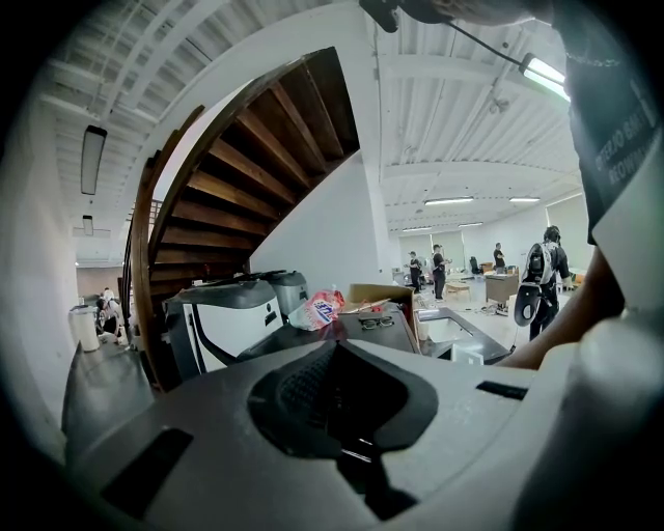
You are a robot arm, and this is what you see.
The segment joining the surface at column 271, row 145 and the surface at column 394, row 210 has a length of 13 feet.
The segment joining the surface at column 419, row 129 and the surface at column 212, row 213 has a length of 8 feet.
The segment joining the surface at column 295, row 303 and the surface at column 378, row 333 has a length of 3 feet.
The distance from the camera to the surface at column 419, row 129 is 4 feet.
Between the surface at column 212, row 213 and the surface at column 378, row 333, the one closer to the camera is the surface at column 378, row 333.
In camera coordinates, the surface at column 394, row 210 has a depth of 13 feet.
As far as I can tell, the surface at column 271, row 145 is 3 feet from the camera.
Of the surface at column 268, row 263 and the surface at column 295, row 303, the one sitting further away is the surface at column 268, row 263.
